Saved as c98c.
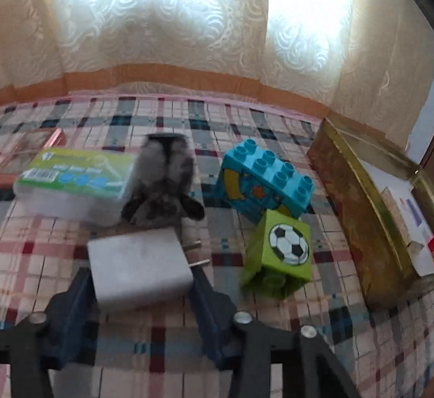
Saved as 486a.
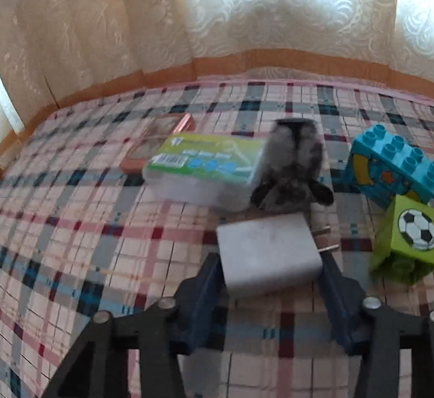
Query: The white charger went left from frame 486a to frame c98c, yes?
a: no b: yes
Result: b
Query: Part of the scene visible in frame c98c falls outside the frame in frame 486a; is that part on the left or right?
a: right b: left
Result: a
